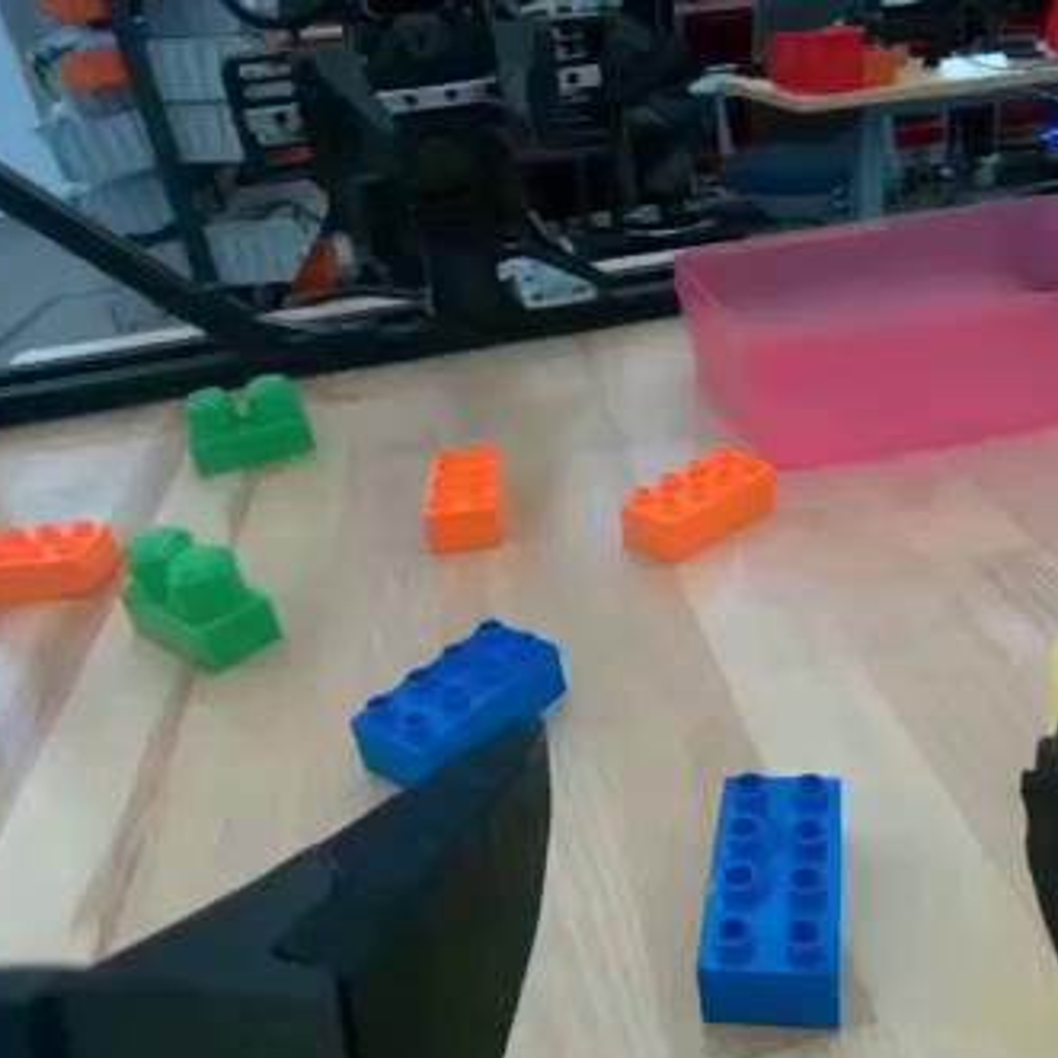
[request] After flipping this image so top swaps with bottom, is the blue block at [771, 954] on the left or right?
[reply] right
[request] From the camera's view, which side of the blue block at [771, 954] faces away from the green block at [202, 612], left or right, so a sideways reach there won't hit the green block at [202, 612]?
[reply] right
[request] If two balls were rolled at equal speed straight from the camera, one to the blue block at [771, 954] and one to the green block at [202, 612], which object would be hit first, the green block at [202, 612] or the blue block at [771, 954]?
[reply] the blue block
